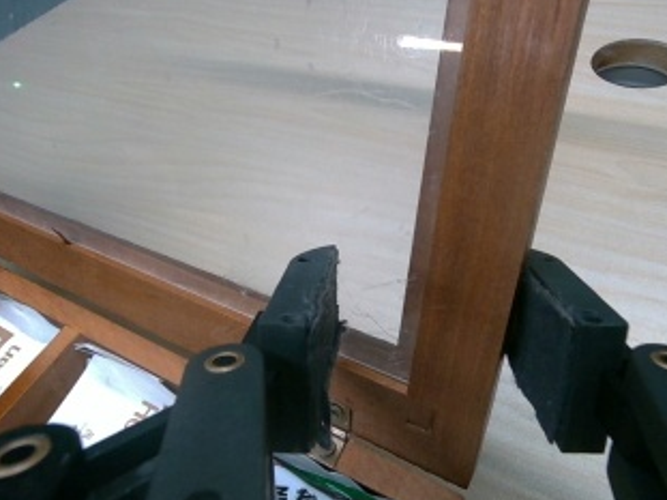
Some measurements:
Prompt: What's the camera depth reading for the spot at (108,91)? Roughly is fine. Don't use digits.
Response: thirty-six centimetres

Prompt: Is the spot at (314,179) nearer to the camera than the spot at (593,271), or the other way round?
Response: the spot at (593,271)

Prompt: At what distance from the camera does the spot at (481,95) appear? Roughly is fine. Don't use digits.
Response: seven centimetres

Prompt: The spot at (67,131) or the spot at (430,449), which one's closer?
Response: the spot at (430,449)

